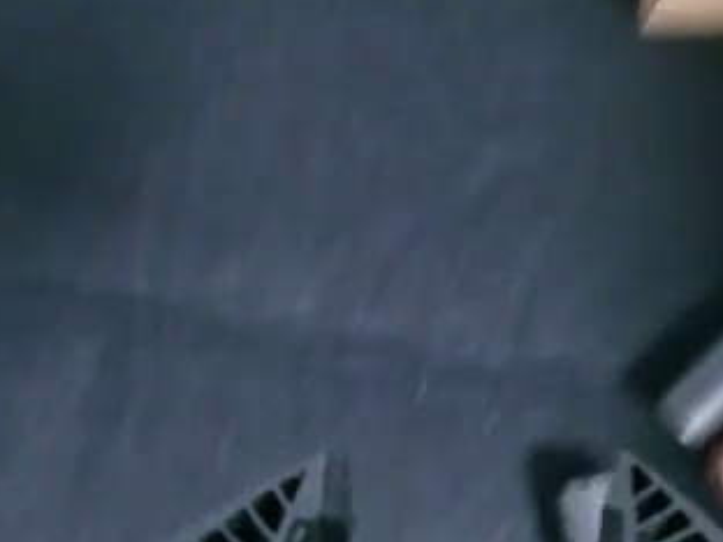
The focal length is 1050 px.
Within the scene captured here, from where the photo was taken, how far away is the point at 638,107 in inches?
10.41

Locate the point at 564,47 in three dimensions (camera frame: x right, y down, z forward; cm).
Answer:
(5.1, -5.6, 26.6)

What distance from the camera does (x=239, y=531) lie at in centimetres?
11.5

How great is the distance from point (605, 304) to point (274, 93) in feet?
0.317

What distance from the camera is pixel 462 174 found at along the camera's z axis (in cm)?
26.2

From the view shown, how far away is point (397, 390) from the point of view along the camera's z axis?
0.256 m

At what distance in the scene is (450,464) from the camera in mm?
254

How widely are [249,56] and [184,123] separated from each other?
0.075 feet

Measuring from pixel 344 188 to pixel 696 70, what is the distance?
0.093 m

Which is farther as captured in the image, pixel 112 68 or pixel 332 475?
pixel 112 68

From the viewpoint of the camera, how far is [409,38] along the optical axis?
266 mm

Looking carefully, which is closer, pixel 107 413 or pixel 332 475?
pixel 332 475

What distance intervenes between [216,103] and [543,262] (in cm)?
8.9

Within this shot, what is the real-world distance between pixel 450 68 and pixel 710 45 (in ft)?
0.216

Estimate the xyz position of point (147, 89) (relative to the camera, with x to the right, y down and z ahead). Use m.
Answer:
(-0.052, -0.044, 0.263)

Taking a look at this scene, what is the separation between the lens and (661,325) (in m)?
0.258

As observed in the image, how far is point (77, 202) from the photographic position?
26.0 centimetres

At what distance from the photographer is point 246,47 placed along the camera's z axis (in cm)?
26.5

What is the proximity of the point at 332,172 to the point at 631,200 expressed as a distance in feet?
0.244

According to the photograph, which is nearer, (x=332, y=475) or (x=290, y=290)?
(x=332, y=475)

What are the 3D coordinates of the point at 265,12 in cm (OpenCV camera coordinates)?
(-2.3, -6.3, 26.6)
